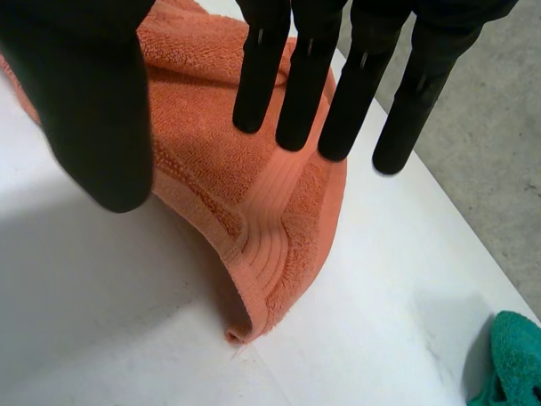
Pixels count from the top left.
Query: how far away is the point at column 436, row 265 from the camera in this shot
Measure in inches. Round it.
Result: 16 inches
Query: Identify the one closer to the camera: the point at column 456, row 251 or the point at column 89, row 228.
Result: the point at column 89, row 228
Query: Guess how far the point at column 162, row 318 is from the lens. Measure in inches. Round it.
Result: 6 inches
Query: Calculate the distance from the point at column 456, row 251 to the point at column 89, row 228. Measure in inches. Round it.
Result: 18 inches
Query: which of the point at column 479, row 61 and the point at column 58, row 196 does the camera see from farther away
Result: the point at column 479, row 61
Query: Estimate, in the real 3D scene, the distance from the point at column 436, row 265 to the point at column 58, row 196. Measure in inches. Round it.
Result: 15 inches
